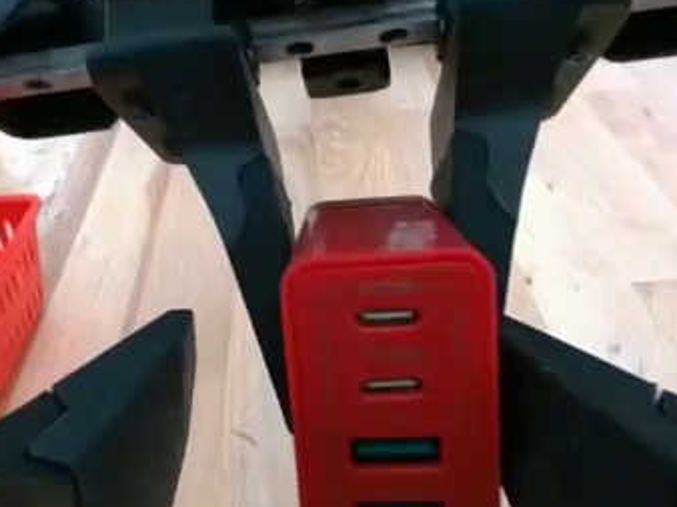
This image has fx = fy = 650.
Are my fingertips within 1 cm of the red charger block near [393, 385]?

No

